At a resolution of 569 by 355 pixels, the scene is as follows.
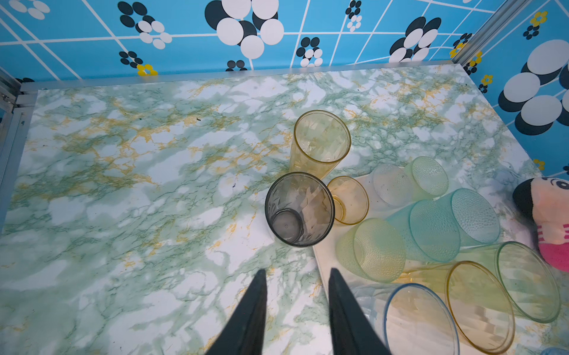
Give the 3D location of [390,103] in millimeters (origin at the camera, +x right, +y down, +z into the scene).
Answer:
(249, -153, 535)

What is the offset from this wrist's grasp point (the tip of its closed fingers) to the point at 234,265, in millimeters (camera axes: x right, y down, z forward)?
(-100, 101, 224)

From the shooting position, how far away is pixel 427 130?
0.519 metres

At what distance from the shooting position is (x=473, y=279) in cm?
23.9

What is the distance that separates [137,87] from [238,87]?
0.205 meters

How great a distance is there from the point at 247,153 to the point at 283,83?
20.1cm

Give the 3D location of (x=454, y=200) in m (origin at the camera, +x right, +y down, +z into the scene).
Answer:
(0.238, 0.052, 0.302)

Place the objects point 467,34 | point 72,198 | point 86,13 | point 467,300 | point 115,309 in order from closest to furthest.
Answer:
1. point 467,300
2. point 115,309
3. point 72,198
4. point 86,13
5. point 467,34

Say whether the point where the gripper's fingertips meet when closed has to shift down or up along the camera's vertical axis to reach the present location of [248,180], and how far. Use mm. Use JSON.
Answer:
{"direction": "up", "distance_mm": 23}

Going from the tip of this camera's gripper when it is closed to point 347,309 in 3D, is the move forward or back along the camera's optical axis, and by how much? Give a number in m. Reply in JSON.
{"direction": "back", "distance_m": 0.025}

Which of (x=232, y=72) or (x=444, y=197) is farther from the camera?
(x=232, y=72)

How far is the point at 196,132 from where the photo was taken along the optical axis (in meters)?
0.398

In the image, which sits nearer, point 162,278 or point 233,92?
point 162,278

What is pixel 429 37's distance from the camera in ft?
1.983

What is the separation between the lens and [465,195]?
1.016 feet

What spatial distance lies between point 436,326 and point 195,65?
0.601m

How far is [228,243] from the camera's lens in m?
0.330

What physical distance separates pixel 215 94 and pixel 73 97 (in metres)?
0.255

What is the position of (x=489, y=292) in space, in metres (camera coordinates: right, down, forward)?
(0.230, 0.145, 0.238)

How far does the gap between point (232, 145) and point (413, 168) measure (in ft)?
1.127

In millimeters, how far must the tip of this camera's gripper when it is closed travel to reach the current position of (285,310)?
266

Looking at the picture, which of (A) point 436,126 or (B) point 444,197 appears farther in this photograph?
(A) point 436,126

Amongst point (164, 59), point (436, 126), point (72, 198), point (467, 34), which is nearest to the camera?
point (72, 198)

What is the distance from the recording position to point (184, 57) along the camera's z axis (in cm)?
44.5

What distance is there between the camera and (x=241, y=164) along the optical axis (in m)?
0.390

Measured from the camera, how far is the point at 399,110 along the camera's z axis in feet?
1.734

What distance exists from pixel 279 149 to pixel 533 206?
55.3cm
